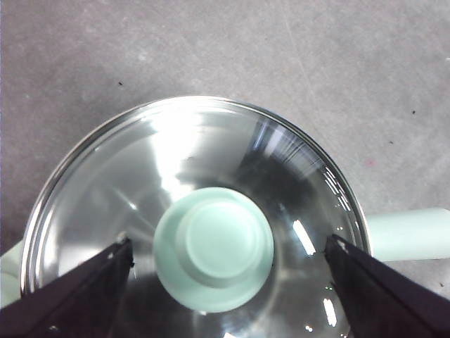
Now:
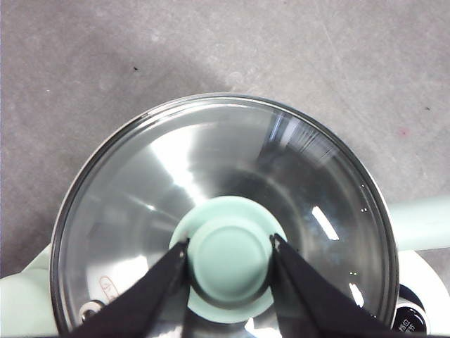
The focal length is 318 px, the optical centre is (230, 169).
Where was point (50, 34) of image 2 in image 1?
[37, 43]
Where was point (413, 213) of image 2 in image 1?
[384, 223]
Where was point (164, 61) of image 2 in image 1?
[149, 79]
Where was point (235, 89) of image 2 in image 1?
hidden
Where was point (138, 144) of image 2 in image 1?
[130, 136]
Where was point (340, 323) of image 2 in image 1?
on the gripper
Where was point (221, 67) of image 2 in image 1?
[204, 90]
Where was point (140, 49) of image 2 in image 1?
[127, 66]
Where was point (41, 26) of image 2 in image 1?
[27, 35]
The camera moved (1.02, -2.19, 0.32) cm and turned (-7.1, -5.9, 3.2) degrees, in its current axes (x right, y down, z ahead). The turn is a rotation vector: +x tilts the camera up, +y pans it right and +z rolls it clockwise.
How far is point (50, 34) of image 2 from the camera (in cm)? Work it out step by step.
In image 1: (37, 43)
Lens distortion: small
Corrected for the turn = (37, 43) rotated by (7.1, 5.9, -3.2) degrees = (63, 14)
Shift in y = 14 - 34 = -20 px
Pixels from centre = 14 - 169 = -155 px
Depth = (focal length × move down - pixels from centre × move ahead) / shift = (318 × (-2.19) - (-155) × 0.32) / (-20) = (-696.42 - (-49.6)) / (-20) = -646.82 / (-20) = 32.3 cm
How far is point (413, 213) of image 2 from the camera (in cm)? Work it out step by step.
In image 1: (384, 223)
Lens distortion: small
Corrected for the turn = (384, 223) rotated by (7.1, 5.9, -3.2) degrees = (426, 175)
Shift in y = 175 - 213 = -38 px
Pixels from centre = 175 - 169 = 6 px
Depth = (focal length × move down - pixels from centre × move ahead) / shift = (318 × (-2.19) - 6 × 0.32) / (-38) = (-696.42 - 1.92) / (-38) = -698.34 / (-38) = 18.4 cm
